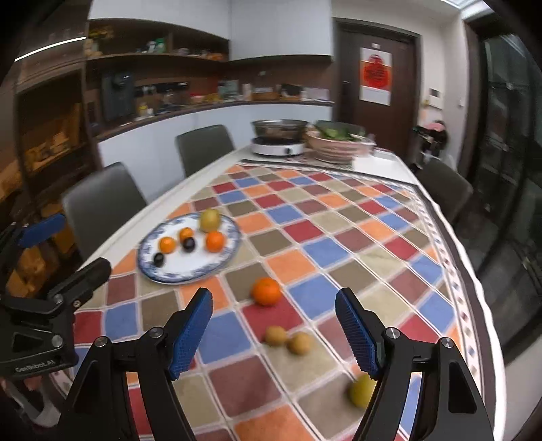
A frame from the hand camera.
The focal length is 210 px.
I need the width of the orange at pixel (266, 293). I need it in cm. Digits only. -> 4.0
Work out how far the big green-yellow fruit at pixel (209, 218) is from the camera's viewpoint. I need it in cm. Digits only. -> 39.9
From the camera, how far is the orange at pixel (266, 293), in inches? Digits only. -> 10.7
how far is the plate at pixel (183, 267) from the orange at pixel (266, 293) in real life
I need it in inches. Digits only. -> 6.6
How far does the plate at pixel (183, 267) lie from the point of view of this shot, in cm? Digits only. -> 34.3
